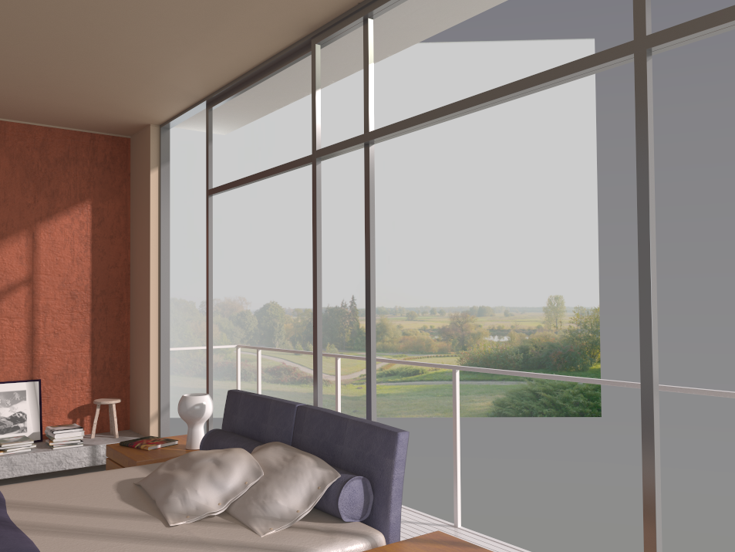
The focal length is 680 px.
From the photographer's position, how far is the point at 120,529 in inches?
110

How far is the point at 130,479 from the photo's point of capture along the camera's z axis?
3.59 metres

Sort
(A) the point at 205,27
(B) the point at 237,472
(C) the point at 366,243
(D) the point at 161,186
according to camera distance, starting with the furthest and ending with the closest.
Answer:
(D) the point at 161,186 > (A) the point at 205,27 > (C) the point at 366,243 > (B) the point at 237,472

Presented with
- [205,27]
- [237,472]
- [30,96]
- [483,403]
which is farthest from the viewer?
[483,403]

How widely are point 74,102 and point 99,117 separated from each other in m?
0.47

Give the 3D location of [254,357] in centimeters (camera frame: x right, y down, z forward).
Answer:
(-385, 278, 2327)

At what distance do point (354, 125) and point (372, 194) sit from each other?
20134mm

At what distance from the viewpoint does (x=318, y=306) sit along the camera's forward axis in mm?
4176

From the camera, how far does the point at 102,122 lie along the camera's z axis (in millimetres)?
6301

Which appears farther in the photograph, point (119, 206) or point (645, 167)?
point (119, 206)

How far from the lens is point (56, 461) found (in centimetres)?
578

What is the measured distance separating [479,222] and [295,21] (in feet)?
63.7

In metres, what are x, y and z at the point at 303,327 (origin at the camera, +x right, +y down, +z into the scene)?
(-2.17, 1.75, 23.22)

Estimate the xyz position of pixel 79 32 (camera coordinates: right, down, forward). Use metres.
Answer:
(-1.77, -1.49, 4.24)

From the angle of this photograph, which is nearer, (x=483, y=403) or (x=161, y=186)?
(x=161, y=186)

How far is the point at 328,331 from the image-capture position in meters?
23.2

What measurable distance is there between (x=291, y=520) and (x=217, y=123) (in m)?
4.45

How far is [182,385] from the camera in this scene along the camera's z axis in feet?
76.7

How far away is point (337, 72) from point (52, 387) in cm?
390

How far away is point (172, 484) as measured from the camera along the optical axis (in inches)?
122

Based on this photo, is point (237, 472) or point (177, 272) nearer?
point (237, 472)

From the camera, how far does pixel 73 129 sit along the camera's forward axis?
6.52m

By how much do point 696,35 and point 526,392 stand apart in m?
21.3
